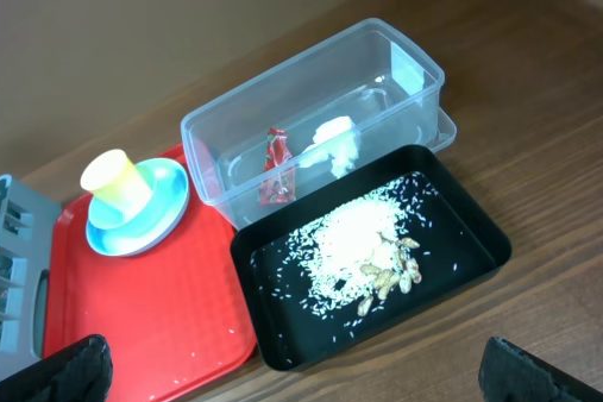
The approach-axis offset between the TCP and the small red wrapper is 358 millimetres.
The remaining forward travel before the fingers are even with the black tray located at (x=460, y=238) is 302 millimetres.
The left-right offset of the small red wrapper with respect to the end effector is 22 millimetres left.
The sideways correction needed to align the end effector with the black tray is 180 millimetres right.
